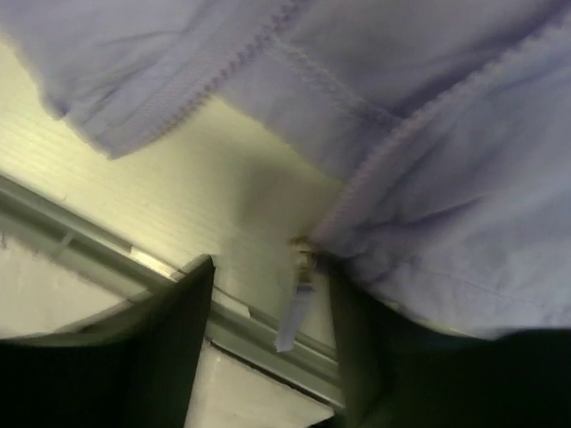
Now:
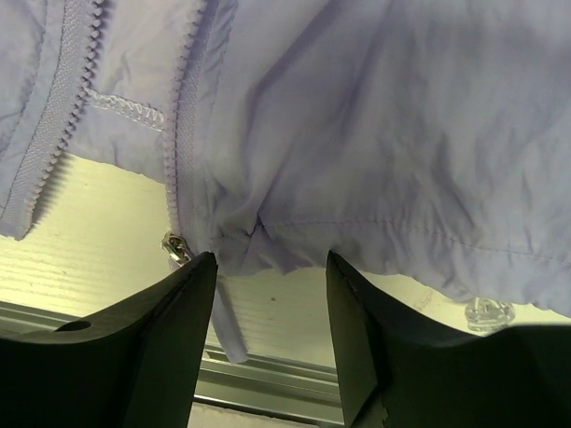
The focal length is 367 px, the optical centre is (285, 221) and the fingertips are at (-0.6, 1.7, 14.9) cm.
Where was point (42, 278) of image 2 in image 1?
[119, 202]
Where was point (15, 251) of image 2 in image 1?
[101, 168]
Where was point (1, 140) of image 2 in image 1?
[148, 57]
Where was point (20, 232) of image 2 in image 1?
[116, 154]
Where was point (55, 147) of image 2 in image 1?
[204, 86]
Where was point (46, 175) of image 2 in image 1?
[181, 114]
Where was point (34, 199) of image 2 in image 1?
[157, 134]
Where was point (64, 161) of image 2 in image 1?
[203, 101]
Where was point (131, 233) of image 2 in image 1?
[239, 194]
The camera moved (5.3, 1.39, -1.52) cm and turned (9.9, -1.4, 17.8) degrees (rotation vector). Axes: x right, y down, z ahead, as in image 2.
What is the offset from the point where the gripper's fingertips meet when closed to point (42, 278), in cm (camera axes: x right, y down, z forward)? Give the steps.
Same point in image 1: (119, 202)
Lens distortion: small
Without the rotation = (119, 202) rotated by (-9.9, 1.4, -17.8) degrees = (139, 315)
Parallax in x = 139 - 42 = 97 px
Pixels from centre = 139 - 285 = -146 px
Depth = (focal length * move right - pixels from centre * move ahead) / parallax = (367 * 5.3 - (-146) * (-1.52)) / 97 = (1945.1 - 221.92) / 97 = 1723.18 / 97 = 17.8 cm
Right of the camera ~ -12.0 cm
Down from the camera ~ 2.8 cm
From the fingertips = (right, down, depth) - fingertips = (-12.0, 2.8, 17.8) - (-0.6, 1.7, 14.9) = (-11.4, 1.1, 2.9) cm
Is that point where the fingertips would close? no
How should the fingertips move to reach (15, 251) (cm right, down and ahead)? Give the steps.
Same point in image 1: (101, 168)
Lens distortion: small
Without the rotation = (101, 168) rotated by (-9.9, 1.4, -17.8) degrees = (114, 288)
Parallax in x = 114 - 15 = 99 px
Pixels from centre = 114 - 285 = -171 px
Depth = (focal length * move right - pixels from centre * move ahead) / parallax = (367 * 5.3 - (-171) * (-1.52)) / 99 = (1945.1 - 259.92) / 99 = 1685.18 / 99 = 17.0 cm
Right of the camera ~ -12.7 cm
Down from the camera ~ 1.4 cm
From the fingertips = (right, down, depth) - fingertips = (-12.7, 1.4, 17.0) - (-0.6, 1.7, 14.9) = (-12.1, -0.3, 2.1) cm
Is that point where the fingertips would close? no
